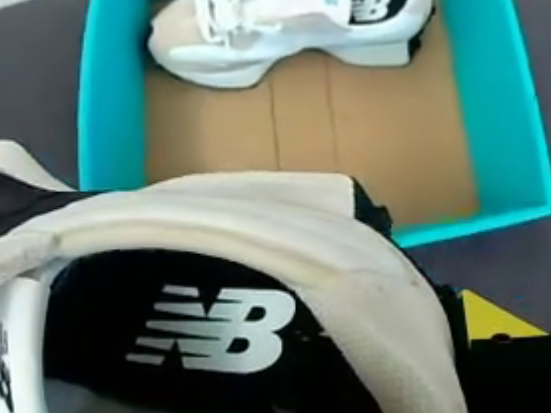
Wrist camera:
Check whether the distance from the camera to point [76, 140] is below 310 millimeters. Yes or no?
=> No
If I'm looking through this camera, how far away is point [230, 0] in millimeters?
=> About 349 millimeters
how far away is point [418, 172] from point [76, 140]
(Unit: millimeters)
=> About 390 millimeters
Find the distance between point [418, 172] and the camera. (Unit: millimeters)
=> About 425 millimeters
